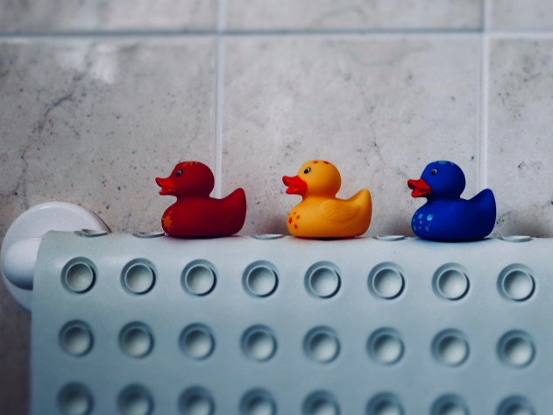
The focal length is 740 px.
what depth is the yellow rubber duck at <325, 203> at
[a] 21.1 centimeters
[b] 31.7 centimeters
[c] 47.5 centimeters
[c] 47.5 centimeters
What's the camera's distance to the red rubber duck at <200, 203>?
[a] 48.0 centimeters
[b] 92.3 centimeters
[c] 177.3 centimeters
[a] 48.0 centimeters
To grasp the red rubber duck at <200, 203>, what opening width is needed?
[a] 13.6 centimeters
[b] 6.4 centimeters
[b] 6.4 centimeters
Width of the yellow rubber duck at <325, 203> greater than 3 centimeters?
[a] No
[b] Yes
[b] Yes
